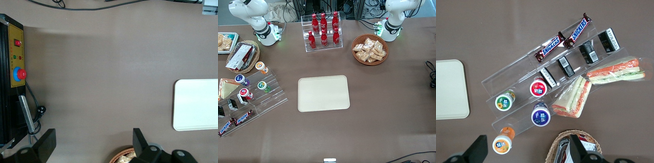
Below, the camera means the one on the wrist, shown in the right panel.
In the left-right direction, the green gum located at column 504, row 101 is displaced from the claw by 10.3 centimeters left.
To be level with the green gum located at column 504, row 101, the gripper must still advance 30.3 centimeters.
